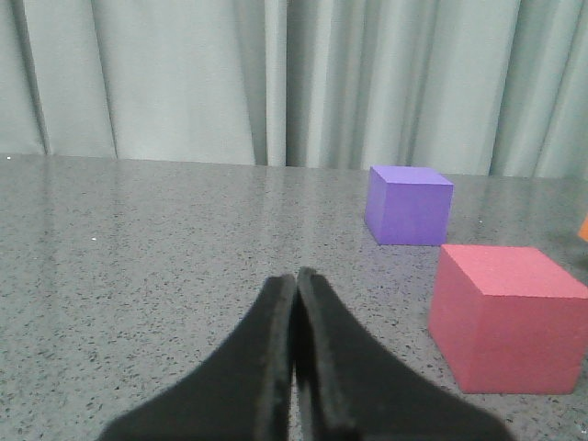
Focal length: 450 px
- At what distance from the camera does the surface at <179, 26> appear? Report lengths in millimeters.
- I'd estimate 595 mm.
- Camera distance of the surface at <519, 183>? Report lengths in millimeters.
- The depth is 648 mm.
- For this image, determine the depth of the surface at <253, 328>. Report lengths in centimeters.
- It's 8.9 cm away.
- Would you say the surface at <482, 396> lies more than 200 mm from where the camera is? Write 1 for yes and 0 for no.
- 1
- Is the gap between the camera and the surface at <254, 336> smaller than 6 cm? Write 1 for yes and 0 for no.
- 0
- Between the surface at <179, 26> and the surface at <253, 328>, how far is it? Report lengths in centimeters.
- About 58.4 cm apart.
